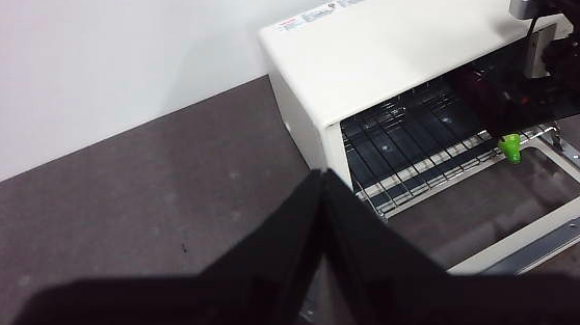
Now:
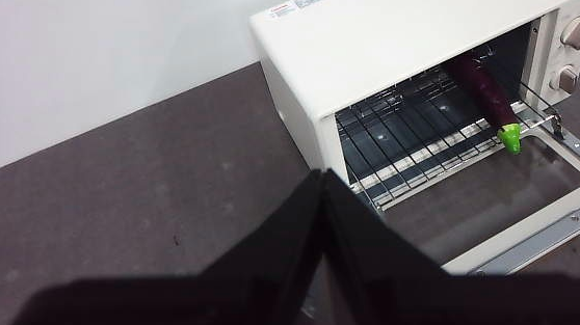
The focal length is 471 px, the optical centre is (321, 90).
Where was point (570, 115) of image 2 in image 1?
[570, 128]
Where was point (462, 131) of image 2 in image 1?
[463, 142]
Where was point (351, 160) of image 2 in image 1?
[356, 169]
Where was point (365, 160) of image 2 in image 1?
[369, 170]
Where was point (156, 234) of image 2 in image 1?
[165, 241]
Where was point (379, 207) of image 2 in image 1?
[383, 214]
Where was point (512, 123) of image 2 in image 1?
[513, 133]
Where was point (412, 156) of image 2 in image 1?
[415, 166]
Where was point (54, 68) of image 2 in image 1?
[69, 79]
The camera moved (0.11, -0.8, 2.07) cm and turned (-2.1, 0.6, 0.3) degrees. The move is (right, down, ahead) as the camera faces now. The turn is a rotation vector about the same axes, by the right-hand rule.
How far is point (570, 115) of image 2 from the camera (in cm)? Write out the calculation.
In image 1: (570, 128)
Lens distortion: small
Without the rotation = (570, 128) rotated by (2.1, -0.6, -0.3) degrees = (563, 109)
Parallax in x = 563 - 570 = -7 px, too small to triangulate
Estimated depth ~ 65.9 cm
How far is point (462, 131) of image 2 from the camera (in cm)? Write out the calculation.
In image 1: (463, 142)
Lens distortion: small
Without the rotation = (463, 142) rotated by (2.1, -0.6, -0.3) degrees = (457, 124)
Parallax in y = 124 - 131 = -7 px, too small to triangulate
Estimated depth ~ 62.0 cm
